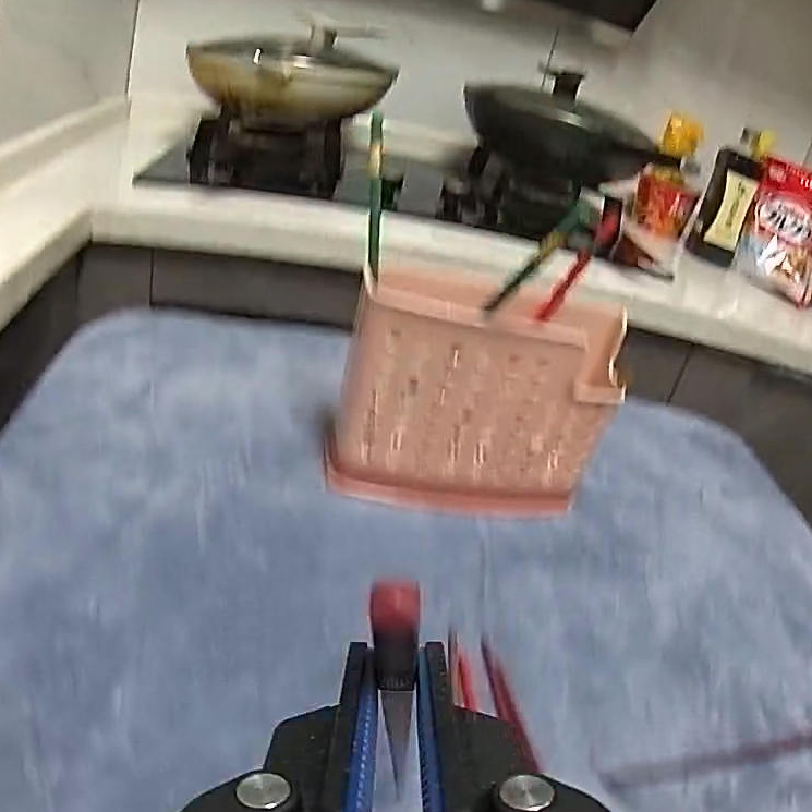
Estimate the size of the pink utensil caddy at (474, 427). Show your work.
Actual span: about 16.2 cm
Endpoints: (463, 511), (494, 278)
Span in the image = sqrt((494 - 463)^2 + (511 - 278)^2) = 235 px
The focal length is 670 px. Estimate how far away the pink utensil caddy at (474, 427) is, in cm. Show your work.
Distance from the camera = focal length * actual span / span in the image = 670 * 16.2 / 235 = 46.2 cm
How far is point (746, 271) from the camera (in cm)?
105.9
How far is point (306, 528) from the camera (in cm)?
41.7
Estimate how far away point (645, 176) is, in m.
1.103
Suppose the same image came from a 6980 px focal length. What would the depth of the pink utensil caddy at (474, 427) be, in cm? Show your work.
Distance from the camera = focal length * actual span / span in the image = 6980 * 16.2 / 235 = 481.2 cm
